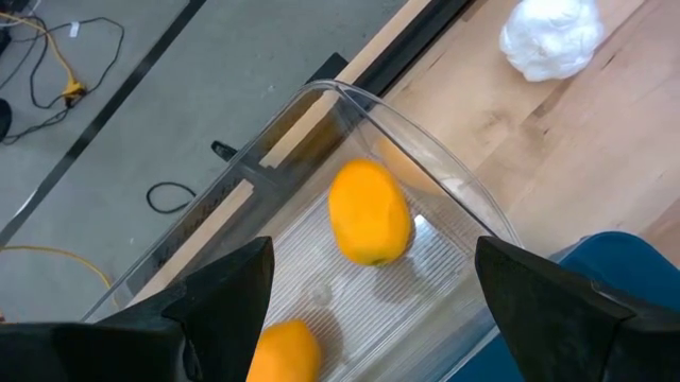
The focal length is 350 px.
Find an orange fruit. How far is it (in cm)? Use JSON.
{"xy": [372, 226], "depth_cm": 21.7}
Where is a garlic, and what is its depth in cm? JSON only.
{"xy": [554, 30], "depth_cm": 21.5}
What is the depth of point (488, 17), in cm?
27.5
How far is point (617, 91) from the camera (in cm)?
24.0
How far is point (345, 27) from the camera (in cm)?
126.5
